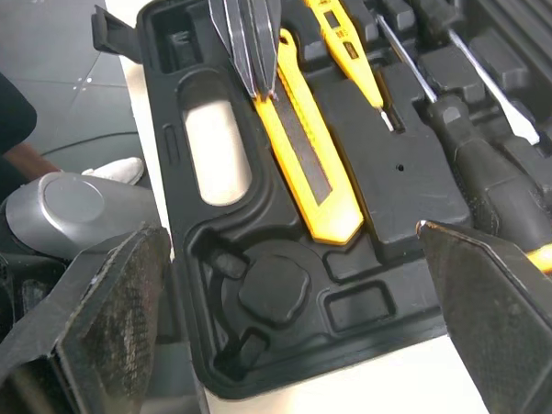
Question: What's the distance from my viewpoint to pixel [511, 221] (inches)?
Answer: 5.4 inches

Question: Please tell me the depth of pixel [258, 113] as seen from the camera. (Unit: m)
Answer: 0.180 metres

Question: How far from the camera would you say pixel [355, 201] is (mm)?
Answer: 156 millimetres

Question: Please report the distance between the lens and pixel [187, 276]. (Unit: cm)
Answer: 14.1 centimetres

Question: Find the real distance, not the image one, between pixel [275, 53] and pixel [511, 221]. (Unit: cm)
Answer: 12.4 centimetres

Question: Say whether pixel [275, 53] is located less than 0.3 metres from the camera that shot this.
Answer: Yep

